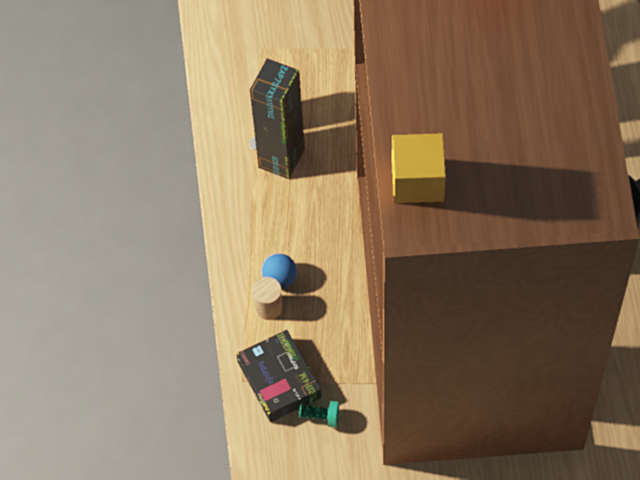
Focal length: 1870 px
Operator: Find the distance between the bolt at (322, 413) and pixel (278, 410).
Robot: about 0.05 m
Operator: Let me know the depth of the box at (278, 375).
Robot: about 2.19 m
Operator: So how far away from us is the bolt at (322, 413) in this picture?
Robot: about 2.18 m
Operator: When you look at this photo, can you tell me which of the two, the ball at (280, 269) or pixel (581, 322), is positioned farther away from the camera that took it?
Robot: the ball at (280, 269)
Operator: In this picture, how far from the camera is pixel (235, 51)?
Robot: about 2.44 m
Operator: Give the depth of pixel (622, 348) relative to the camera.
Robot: about 2.23 m
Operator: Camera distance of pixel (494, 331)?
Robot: about 1.86 m
